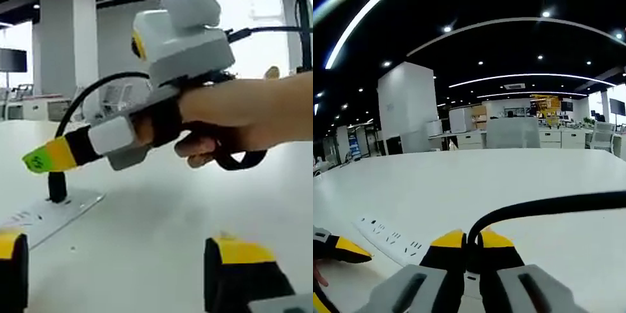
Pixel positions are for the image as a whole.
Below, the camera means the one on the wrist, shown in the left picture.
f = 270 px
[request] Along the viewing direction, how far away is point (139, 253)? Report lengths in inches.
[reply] Roughly 6.6 inches.
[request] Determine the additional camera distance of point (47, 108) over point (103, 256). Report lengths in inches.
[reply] Roughly 105.3 inches.
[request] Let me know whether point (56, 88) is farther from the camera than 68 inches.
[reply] Yep.
